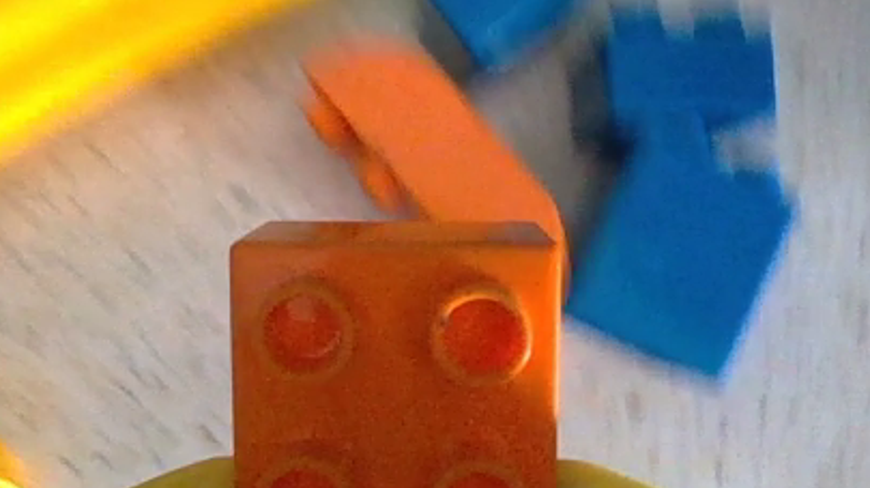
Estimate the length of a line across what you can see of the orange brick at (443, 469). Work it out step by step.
Physical span ≈ 3.0 cm
Edge pixels: (237, 469), (555, 469)
Apparent span = 555 - 237 = 318 px
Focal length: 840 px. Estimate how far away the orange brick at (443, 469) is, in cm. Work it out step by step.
Distance from the camera = focal length * physical span / apparent span = 840 * 3.0 / 318 = 7.9 cm
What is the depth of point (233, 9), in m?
0.155
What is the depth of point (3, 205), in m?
0.183
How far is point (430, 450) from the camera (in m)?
0.077
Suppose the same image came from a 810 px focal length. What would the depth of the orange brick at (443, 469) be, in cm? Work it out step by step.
Distance from the camera = focal length * physical span / apparent span = 810 * 3.0 / 318 = 7.6 cm
